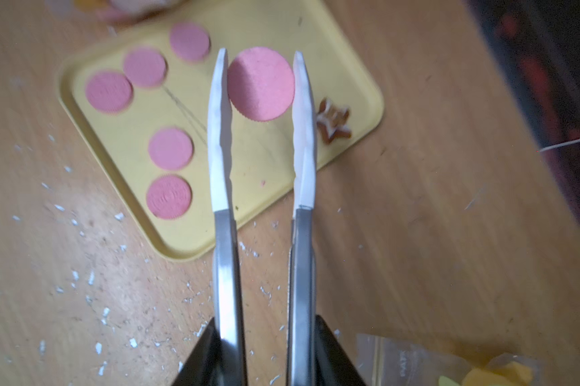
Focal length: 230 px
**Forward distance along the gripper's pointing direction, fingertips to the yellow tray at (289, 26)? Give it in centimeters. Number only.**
28.0

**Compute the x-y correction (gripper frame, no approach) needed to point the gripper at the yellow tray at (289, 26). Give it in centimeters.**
right by 3.2; up by 14.3

